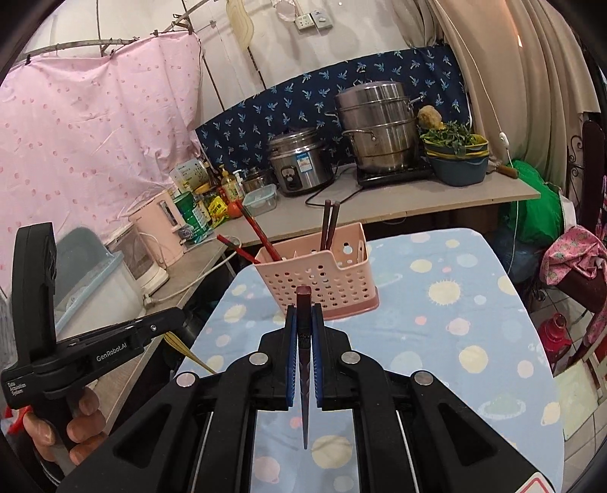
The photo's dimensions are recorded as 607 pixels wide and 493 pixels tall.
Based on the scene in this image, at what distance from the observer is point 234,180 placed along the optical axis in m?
1.118

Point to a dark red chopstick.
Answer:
(304, 364)

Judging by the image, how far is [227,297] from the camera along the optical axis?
60.4cm

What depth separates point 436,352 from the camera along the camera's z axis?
28.5 centimetres

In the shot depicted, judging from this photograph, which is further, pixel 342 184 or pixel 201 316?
pixel 342 184

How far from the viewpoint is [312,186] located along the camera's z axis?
0.937 meters

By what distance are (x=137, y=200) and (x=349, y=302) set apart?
94.3cm

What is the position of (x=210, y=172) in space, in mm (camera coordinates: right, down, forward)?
(-499, -435, 1116)

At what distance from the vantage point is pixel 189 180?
1.108 m

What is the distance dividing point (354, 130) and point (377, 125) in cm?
8.1

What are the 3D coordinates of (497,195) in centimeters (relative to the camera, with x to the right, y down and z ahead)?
(57.2, -17.7, 50.8)

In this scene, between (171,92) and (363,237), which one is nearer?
(363,237)

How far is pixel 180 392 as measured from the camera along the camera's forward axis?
5.6 cm

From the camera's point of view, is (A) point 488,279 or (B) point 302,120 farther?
(B) point 302,120

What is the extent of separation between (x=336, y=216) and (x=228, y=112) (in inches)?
44.48

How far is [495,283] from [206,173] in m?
1.415

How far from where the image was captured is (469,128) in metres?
0.747

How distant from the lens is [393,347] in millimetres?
324

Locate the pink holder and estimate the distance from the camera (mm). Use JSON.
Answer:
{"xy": [317, 275], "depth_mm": 374}
